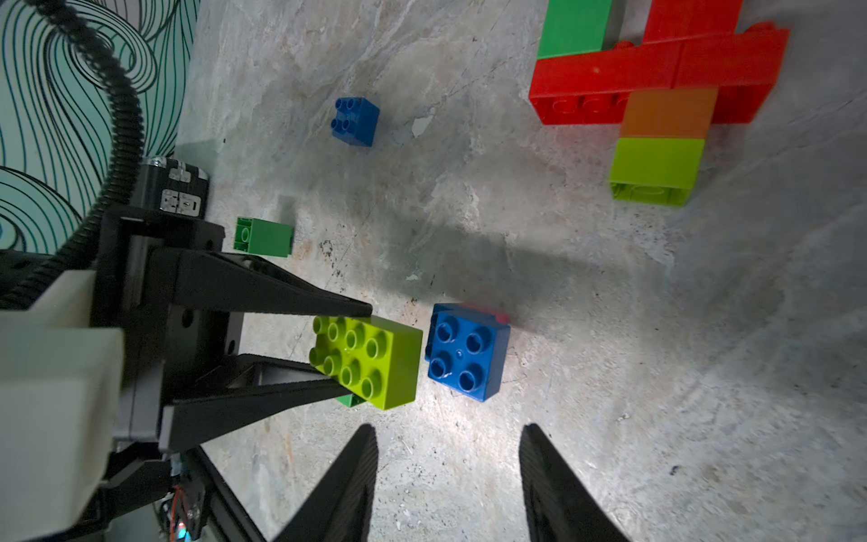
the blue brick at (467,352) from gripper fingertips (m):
0.058
